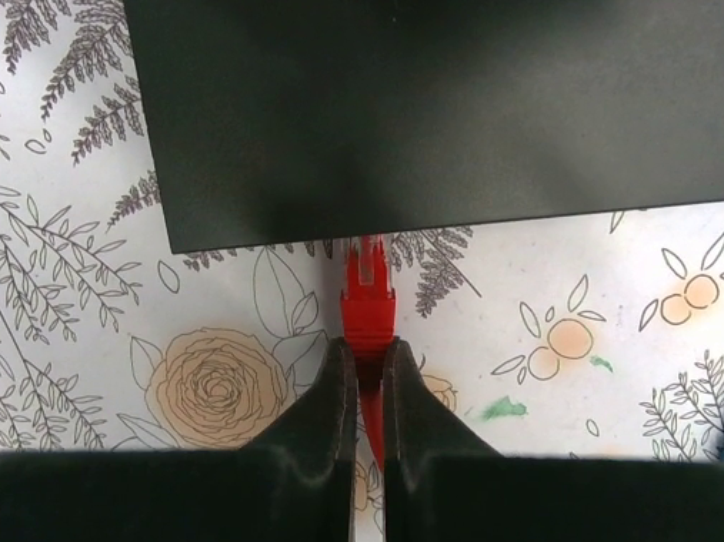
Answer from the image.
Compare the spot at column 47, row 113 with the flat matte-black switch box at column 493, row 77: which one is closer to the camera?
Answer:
The flat matte-black switch box at column 493, row 77.
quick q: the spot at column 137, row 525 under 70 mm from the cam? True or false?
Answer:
True.
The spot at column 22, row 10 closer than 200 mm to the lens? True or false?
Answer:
True.
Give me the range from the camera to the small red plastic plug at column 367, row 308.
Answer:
~133 mm.
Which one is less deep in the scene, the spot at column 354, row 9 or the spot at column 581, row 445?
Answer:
The spot at column 354, row 9.
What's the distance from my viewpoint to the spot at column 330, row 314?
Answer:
~152 mm.
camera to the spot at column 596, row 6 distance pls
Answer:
~108 mm.
